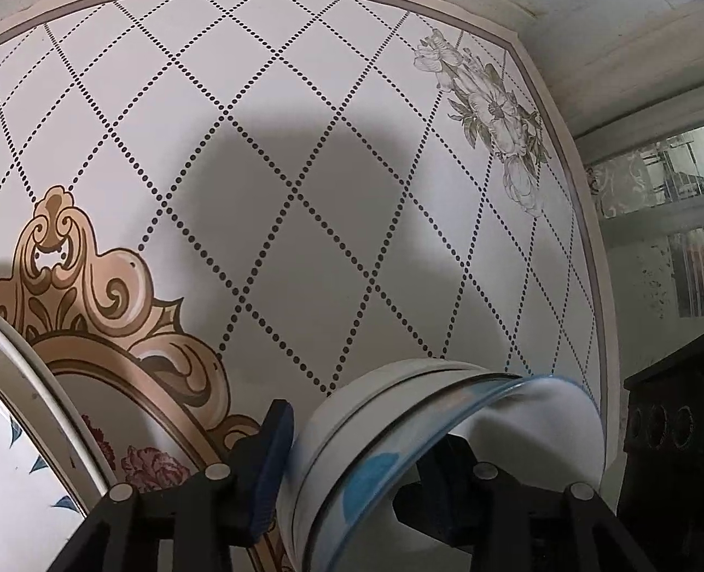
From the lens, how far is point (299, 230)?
0.16 meters

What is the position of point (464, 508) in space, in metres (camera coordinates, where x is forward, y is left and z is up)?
(0.062, -0.026, -0.050)

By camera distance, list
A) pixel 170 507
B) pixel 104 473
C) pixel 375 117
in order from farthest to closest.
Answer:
pixel 375 117, pixel 104 473, pixel 170 507

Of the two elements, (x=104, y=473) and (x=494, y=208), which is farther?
(x=494, y=208)

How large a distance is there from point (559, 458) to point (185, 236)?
0.594ft

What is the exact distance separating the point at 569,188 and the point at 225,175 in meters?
0.30

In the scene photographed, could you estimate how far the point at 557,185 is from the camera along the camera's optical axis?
0.865 ft

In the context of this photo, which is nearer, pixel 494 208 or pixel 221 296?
pixel 221 296

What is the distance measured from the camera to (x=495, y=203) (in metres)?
0.22

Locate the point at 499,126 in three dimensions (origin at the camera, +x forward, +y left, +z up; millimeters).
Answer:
(242, -122, 137)

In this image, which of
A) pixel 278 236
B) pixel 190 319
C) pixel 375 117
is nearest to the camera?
pixel 190 319

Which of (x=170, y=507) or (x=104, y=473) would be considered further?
(x=104, y=473)

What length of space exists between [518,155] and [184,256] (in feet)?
0.85

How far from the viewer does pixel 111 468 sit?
11.0cm

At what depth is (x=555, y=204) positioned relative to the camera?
0.839 feet

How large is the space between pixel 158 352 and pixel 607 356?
0.37m

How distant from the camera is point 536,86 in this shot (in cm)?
29.3

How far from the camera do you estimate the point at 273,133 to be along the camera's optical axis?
0.546 ft

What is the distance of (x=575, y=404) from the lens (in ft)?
0.27

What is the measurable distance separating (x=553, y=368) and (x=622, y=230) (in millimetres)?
286

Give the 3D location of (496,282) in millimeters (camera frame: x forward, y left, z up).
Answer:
(209, -96, 4)

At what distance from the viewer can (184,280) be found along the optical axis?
140mm

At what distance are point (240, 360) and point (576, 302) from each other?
0.27 metres
